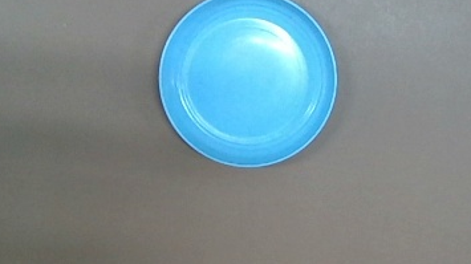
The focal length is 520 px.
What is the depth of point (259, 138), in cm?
59.7
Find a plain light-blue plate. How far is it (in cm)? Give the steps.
Location: (248, 73)
Edge pixels: (159, 78), (336, 78)
Span in the image = 336 − 159 = 177 px
Real span ≈ 19.8 cm
Distance = focal length × real span / span in the image = 520 × 19.8 / 177 = 58.2 cm
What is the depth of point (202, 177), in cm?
61.3
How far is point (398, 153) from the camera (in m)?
0.619
